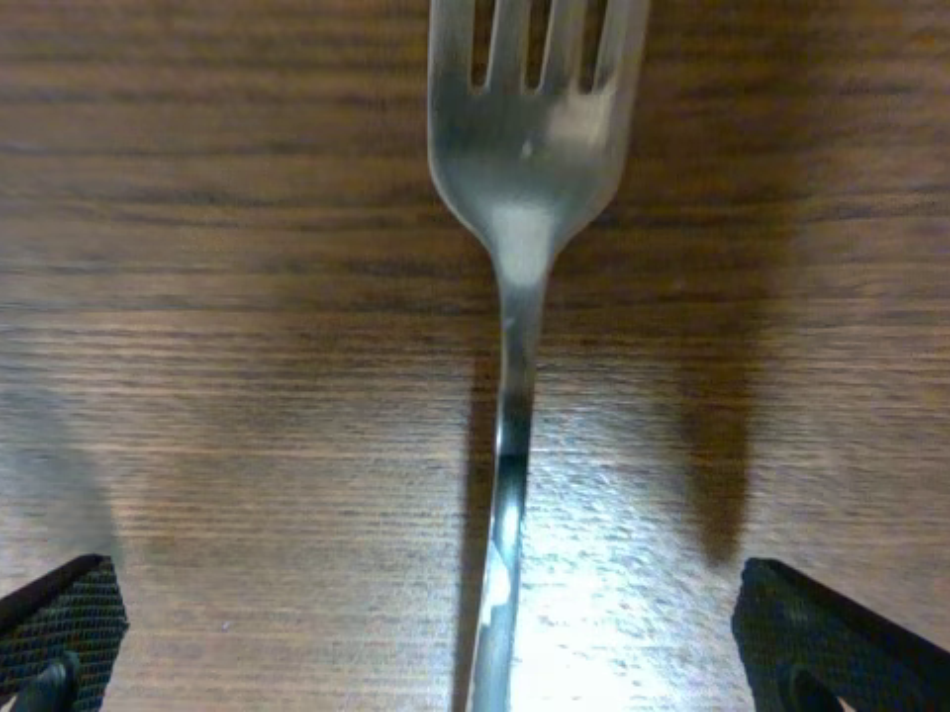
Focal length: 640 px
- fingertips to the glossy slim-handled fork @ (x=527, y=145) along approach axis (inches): 0.4
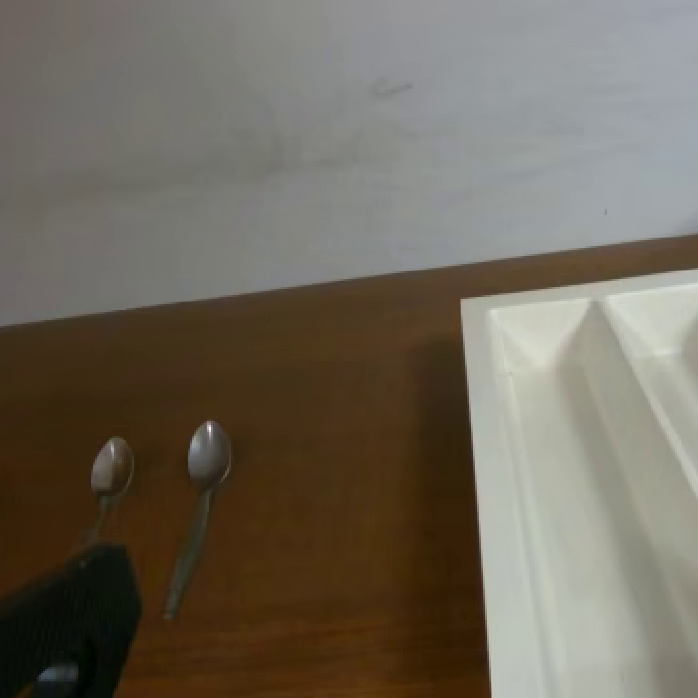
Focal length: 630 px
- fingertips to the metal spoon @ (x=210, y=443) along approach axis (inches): 11.1
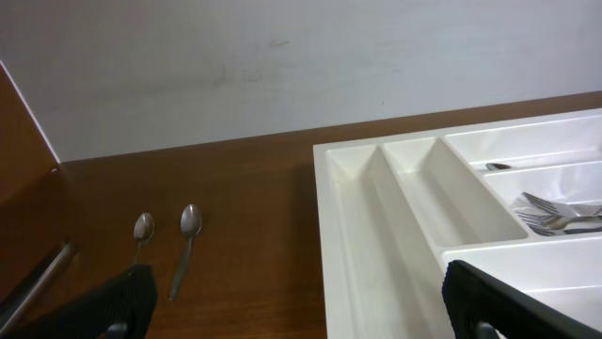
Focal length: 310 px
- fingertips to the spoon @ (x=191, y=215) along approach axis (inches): 10.4
